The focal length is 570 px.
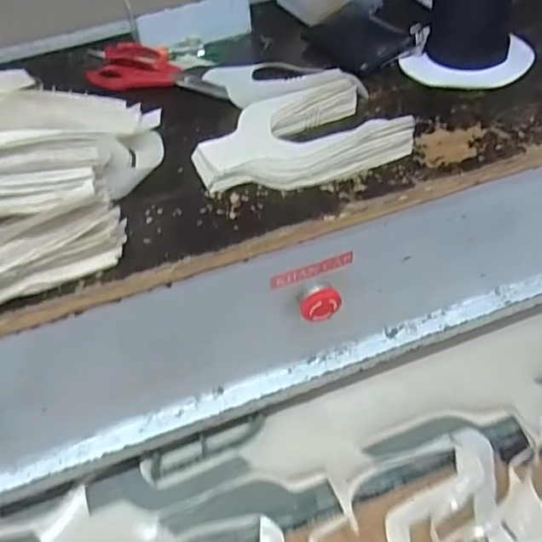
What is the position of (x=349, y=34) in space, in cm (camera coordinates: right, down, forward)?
(9.0, -27.0, 65.5)

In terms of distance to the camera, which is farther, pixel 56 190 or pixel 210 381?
pixel 210 381

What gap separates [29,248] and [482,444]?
501 mm

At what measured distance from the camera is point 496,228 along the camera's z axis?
1.949 ft

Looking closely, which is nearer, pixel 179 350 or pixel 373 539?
pixel 373 539

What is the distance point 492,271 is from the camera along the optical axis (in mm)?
638

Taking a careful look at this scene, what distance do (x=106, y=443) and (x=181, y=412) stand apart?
82 mm

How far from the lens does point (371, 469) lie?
0.609 metres

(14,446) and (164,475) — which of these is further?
(14,446)

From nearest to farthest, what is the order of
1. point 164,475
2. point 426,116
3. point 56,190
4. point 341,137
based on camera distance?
point 56,190 → point 341,137 → point 426,116 → point 164,475

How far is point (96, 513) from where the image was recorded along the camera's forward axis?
60.7cm

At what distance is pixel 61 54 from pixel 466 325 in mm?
586

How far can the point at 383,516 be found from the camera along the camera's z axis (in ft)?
1.957

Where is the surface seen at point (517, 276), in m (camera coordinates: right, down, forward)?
(0.288, 0.006, 0.669)

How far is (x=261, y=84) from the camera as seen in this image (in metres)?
0.580

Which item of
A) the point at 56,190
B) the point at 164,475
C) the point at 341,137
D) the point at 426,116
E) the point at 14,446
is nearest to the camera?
the point at 56,190

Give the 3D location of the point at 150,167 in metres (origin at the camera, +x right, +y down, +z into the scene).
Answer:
(-0.112, -0.096, 0.532)

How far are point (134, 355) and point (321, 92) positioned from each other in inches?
21.01

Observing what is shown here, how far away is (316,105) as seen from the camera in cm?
54.6

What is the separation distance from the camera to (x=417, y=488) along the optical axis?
2.012ft

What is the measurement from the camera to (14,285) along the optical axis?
426 millimetres

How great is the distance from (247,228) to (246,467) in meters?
0.297

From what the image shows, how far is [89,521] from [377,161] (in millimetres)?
470
